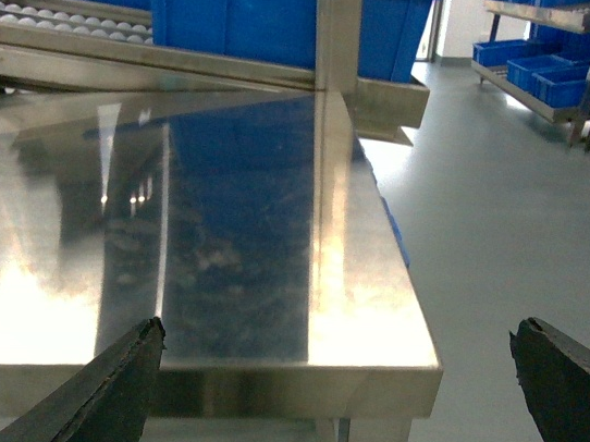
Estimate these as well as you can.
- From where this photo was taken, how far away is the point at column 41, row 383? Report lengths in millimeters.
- ~207 millimeters.
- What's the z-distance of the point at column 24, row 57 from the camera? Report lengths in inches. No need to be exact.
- ~27 inches.
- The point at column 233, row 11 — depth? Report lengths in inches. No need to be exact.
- ~28 inches.
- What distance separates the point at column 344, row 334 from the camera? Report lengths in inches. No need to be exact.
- ~9 inches.
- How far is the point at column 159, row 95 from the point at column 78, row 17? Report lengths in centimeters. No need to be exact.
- ~55 centimeters.
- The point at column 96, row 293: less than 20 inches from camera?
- Yes.
